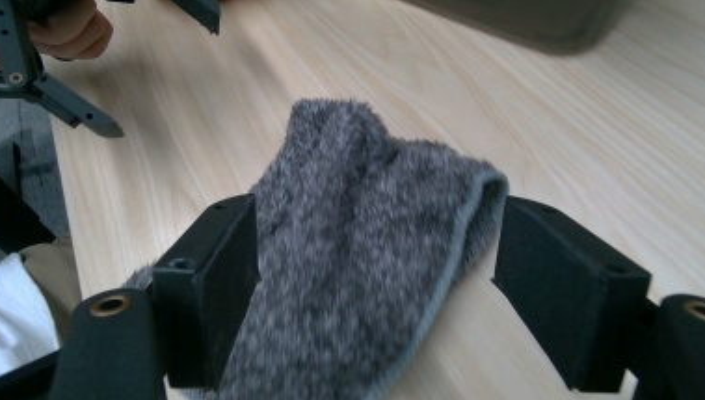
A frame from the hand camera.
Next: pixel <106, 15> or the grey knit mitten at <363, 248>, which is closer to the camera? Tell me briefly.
Closer: the grey knit mitten at <363, 248>
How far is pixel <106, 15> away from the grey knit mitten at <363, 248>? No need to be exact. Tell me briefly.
Close to 347 mm.
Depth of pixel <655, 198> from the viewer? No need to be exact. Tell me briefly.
Looks like 206 mm.
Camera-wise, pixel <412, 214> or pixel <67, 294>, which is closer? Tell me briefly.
That's pixel <412, 214>.
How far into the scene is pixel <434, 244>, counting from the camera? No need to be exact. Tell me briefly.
About 186 mm.
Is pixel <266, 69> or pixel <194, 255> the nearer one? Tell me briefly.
Pixel <194, 255> is closest.
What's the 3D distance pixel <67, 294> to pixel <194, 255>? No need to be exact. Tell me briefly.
My estimate is 323 mm.
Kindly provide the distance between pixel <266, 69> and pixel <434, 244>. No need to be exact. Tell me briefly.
Straight line: 187 mm.
